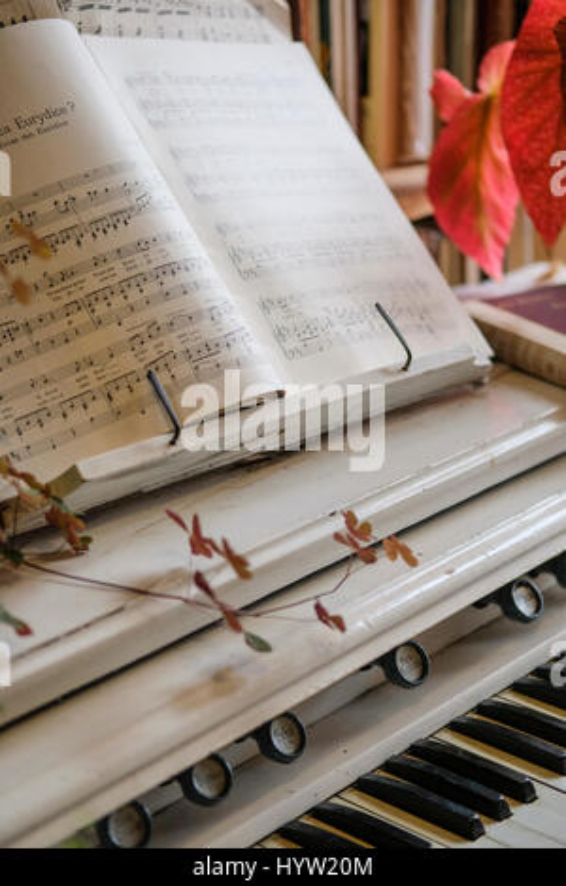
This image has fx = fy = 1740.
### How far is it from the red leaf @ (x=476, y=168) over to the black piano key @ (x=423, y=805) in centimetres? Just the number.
56.2

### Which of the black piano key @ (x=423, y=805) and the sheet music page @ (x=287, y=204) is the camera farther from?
sheet music page

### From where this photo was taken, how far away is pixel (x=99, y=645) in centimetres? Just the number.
96.5

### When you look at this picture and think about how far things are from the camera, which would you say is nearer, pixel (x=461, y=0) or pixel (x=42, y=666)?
pixel (x=42, y=666)

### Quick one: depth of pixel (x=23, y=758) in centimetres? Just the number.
93.3

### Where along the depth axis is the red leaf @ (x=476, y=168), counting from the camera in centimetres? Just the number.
137.5

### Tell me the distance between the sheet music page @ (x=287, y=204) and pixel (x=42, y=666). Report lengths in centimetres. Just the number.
40.6

